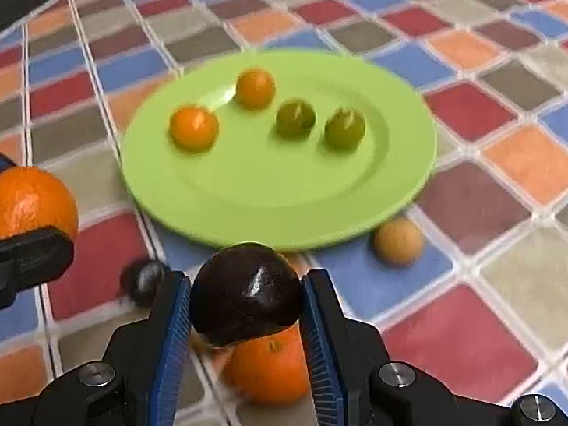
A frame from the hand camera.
**Question:** How far should the jaws open to grab the tan round fruit at x=397, y=241? Measure in inches.
**Answer:** 1 inch

**Question:** Roughly how far is the table at x=549, y=318 from the dark purple fruit at x=248, y=293 in the actual scene? Measure in inches.
**Answer:** 8 inches

**Question:** Which one is farther, camera-wise: the dark purple fruit at x=248, y=293 or the tan round fruit at x=397, y=241?
**Answer:** the tan round fruit

**Question:** Camera distance of the table at x=549, y=318? Measure in inches.
**Answer:** 8 inches

